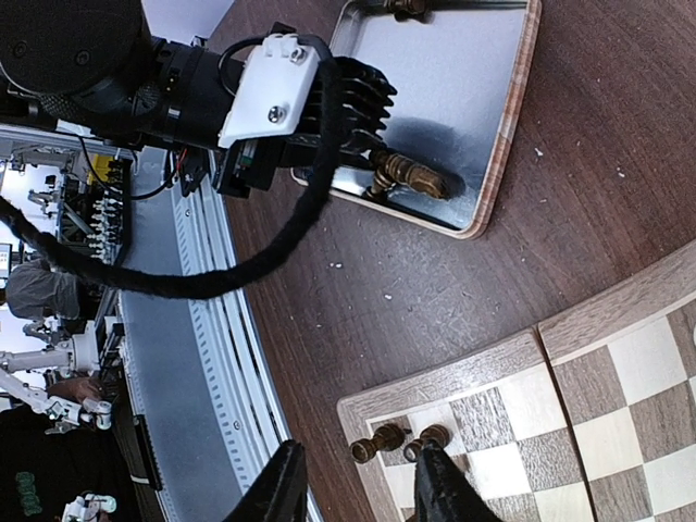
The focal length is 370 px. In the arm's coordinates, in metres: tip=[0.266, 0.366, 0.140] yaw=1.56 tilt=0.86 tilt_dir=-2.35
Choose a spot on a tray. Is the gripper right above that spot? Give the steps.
Tray: pixel (458, 65)
Spot straight below the gripper: (490, 387)
Error right in the picture: about -0.007 m
Error up in the picture: about 0.194 m
Picture right, in the arm's axes = (cos(yaw), sin(yaw)) = (cos(1.56), sin(1.56)) = (0.011, 1.000)
Picture up, in the arm's axes = (-sin(yaw), cos(yaw)) = (-1.000, 0.011)
Move = error right * picture right + error up * picture up = -0.007 * (0.011, 1.000) + 0.194 * (-1.000, 0.011) = (-0.194, -0.005) m
Target = tip + move = (0.266, 0.366) + (-0.194, -0.005) = (0.072, 0.361) m
Distance to move = sqrt((-0.194)^2 + (-0.005)^2) = 0.194 m
Lined up (within 0.02 m)? 0.194 >= 0.02, so no
